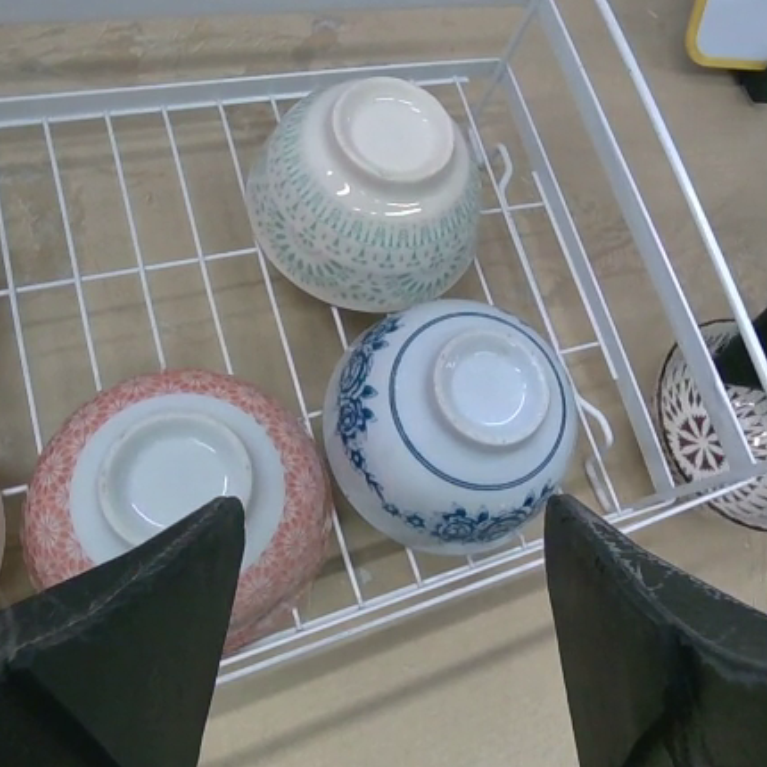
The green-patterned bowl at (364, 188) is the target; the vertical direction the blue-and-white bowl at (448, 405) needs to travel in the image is up.
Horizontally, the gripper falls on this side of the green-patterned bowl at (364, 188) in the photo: right
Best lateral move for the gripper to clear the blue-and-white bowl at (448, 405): left.
